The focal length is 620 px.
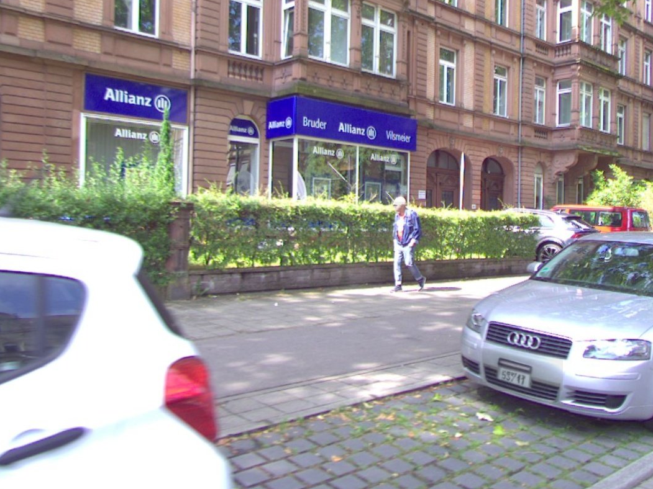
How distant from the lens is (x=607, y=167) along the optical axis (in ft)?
97.4

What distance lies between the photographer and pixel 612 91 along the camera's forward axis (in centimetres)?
2933

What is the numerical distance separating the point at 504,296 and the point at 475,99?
20545mm

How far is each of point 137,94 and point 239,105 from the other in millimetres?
2794

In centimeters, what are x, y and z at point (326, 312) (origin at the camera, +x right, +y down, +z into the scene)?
(1, 94, 893)

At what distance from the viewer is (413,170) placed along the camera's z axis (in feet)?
71.6

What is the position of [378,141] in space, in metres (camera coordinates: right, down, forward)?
(1.58, -3.00, 18.59)

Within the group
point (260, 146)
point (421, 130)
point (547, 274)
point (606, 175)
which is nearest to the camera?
point (547, 274)

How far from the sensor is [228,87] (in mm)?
16660

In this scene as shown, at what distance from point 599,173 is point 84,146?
22.2 metres

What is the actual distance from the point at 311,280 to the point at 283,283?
626 mm

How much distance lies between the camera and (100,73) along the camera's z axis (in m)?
14.9

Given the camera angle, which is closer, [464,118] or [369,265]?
[369,265]

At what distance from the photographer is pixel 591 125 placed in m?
28.1

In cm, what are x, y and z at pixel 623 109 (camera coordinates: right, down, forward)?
(1670, -727, 3354)

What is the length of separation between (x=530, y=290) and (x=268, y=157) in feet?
43.8

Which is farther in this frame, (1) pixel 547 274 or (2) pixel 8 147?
(2) pixel 8 147

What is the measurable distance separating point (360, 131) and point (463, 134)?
288 inches

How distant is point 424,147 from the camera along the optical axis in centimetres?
2210

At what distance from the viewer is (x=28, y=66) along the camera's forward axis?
13930mm

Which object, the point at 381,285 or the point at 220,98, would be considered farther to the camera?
the point at 220,98

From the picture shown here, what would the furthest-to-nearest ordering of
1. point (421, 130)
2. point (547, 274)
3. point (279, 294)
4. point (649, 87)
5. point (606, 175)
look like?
point (649, 87)
point (606, 175)
point (421, 130)
point (279, 294)
point (547, 274)

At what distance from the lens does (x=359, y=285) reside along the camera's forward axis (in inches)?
476
